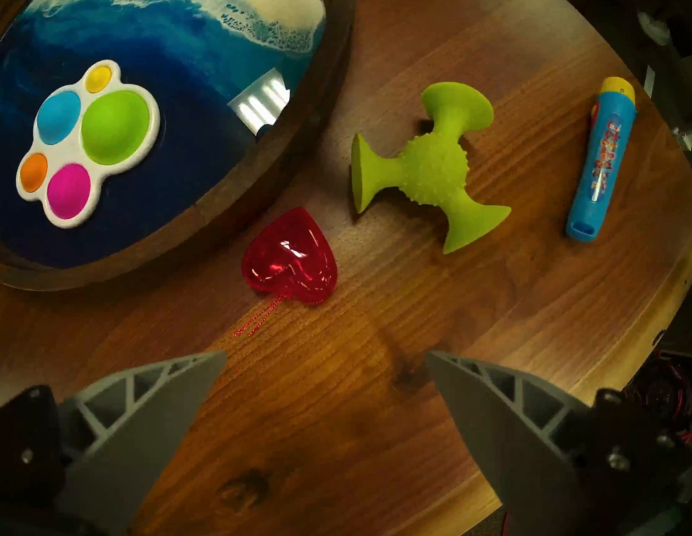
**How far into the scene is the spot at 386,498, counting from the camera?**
0.216 m

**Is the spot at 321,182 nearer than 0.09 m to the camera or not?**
no

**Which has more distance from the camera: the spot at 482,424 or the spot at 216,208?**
the spot at 216,208

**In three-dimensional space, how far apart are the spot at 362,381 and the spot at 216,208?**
0.155 m

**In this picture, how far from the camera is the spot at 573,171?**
0.237 m

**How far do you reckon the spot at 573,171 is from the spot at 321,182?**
0.209 m

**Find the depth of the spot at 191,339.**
0.213 m

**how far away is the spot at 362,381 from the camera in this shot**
0.219 m

